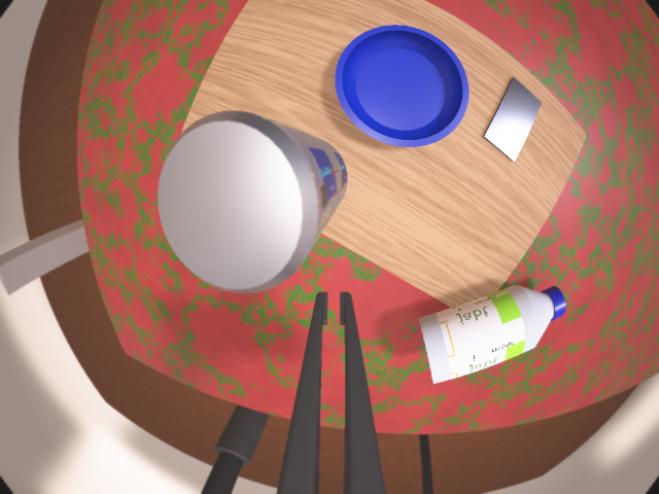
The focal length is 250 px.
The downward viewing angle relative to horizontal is 68°.
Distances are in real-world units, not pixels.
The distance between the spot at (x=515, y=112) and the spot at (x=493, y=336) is 0.18 m.
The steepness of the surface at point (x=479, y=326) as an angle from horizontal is 56°.
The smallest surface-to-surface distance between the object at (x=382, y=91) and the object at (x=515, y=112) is 0.03 m.
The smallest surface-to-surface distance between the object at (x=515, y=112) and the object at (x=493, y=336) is 0.10 m.
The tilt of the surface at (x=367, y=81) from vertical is 90°.
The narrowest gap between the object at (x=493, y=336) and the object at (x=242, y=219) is 0.11 m.
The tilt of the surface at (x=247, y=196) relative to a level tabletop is 0°.
